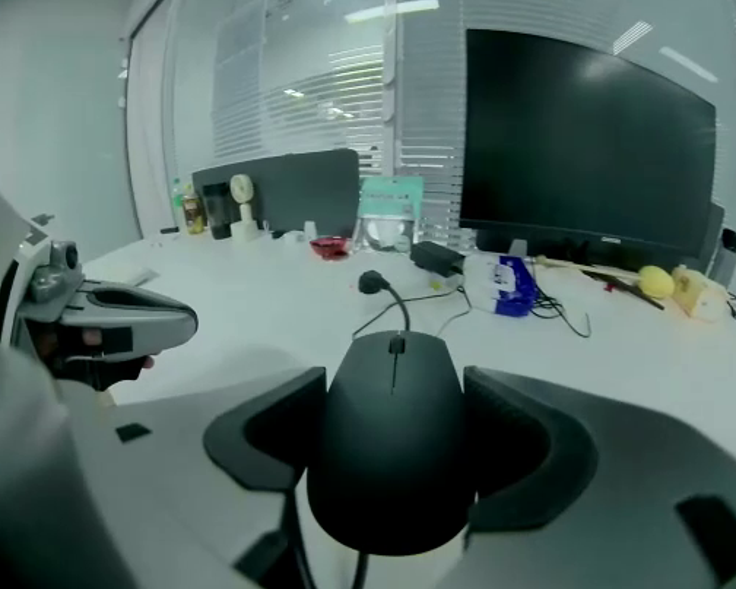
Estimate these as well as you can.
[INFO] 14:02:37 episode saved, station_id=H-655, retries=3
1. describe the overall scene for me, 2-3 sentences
A white desk in an office-like room with glass and window blinds behind it. A black computer mouse is between the gripper jaws in front, and a large monitor that looks off stands at the back right. Bottles, a small handheld fan, packets and cables are spread along the far side of the desk, and another gripper-like device is visible at the left.
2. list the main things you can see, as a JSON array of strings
["computer mouse", "gripper jaws", "monitor", "handheld fan", "bottles", "dark tumbler", "blue and white packet", "teal and clear pouch", "red packet", "black cables", "yellow ball-shaped item", "window blinds", "desk"]
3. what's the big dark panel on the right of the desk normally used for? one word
Display
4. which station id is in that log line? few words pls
Station H-655
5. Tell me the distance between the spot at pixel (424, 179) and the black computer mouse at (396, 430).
about 0.545 m
